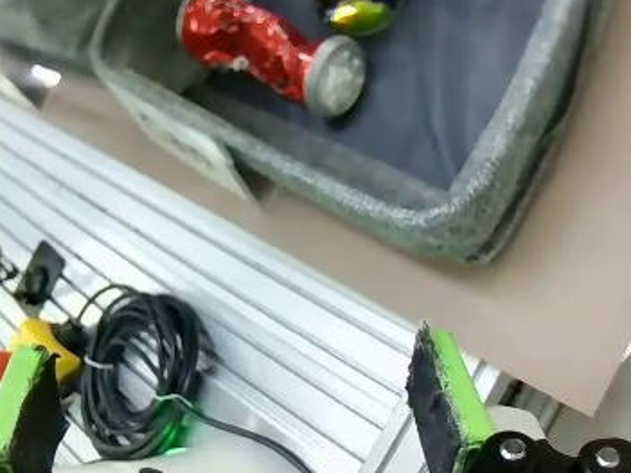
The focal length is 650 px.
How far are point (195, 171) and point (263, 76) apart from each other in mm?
97

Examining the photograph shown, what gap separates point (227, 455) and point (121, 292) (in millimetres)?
236

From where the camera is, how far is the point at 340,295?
1.777ft

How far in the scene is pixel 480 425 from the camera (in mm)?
120

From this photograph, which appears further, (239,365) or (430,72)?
(239,365)

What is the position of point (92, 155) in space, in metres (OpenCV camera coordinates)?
(-0.254, -0.092, 0.717)

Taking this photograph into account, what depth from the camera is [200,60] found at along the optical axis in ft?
1.42

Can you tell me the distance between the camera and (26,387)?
5.01 inches

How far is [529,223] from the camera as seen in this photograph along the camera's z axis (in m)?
0.34

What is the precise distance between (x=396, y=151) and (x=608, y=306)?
5.91 inches

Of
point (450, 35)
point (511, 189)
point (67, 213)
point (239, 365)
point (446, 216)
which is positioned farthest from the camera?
point (67, 213)

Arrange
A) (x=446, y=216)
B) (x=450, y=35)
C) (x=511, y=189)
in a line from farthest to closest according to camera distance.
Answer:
1. (x=450, y=35)
2. (x=511, y=189)
3. (x=446, y=216)

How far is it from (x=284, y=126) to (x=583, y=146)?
7.39 inches

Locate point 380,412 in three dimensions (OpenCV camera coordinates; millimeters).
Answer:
(54, 139, 509)

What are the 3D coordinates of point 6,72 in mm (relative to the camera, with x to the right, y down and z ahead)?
(-309, -165, 595)

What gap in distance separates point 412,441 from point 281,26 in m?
0.32

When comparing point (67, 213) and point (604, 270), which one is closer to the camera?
point (604, 270)

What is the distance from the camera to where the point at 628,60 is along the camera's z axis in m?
0.33

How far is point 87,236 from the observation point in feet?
2.29

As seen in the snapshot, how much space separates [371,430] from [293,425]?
0.07 meters

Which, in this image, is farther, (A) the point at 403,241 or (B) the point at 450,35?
(B) the point at 450,35

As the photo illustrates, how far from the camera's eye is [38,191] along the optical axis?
75.0 cm

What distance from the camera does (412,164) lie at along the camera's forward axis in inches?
14.81
